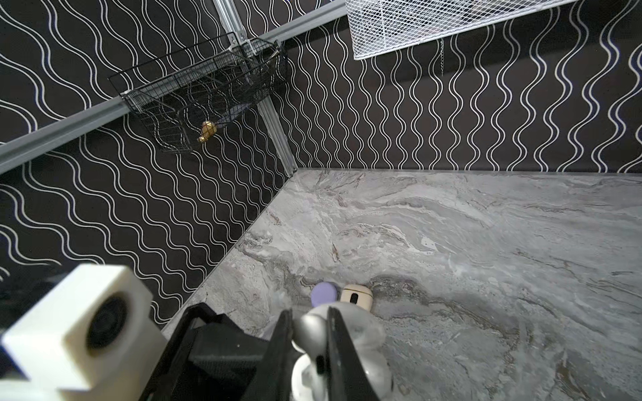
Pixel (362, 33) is 13.3 in above the work surface.
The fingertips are 11.6 in off the work surface.
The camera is 15.1 in above the work surface.
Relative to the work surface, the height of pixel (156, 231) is 5.7 in.
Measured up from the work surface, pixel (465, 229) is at 0.0 in.
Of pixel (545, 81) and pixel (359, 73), pixel (359, 73) is higher.
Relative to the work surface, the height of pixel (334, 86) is 9.1 in.
